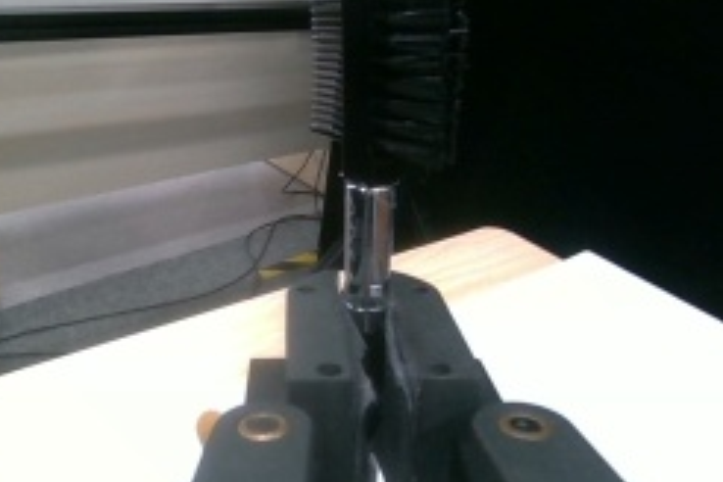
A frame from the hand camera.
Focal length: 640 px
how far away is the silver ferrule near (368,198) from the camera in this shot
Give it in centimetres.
roughly 8.9cm

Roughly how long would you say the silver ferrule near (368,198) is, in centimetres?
roughly 1.9cm

